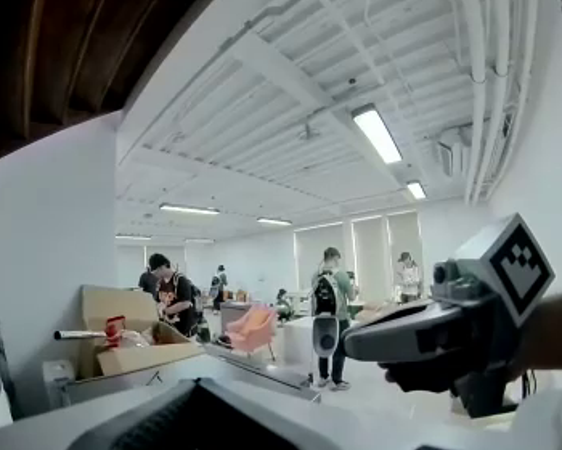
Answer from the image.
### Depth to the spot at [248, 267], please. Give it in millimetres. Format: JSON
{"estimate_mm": 5841}

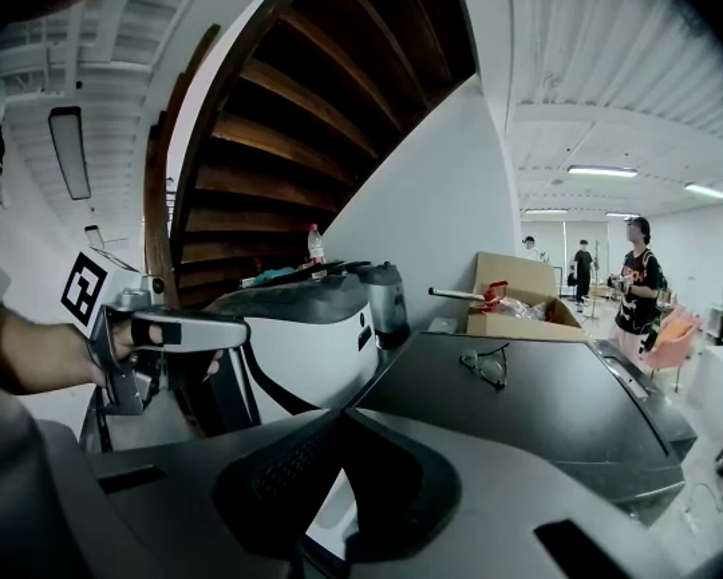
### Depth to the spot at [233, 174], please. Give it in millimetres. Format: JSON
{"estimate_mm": 932}

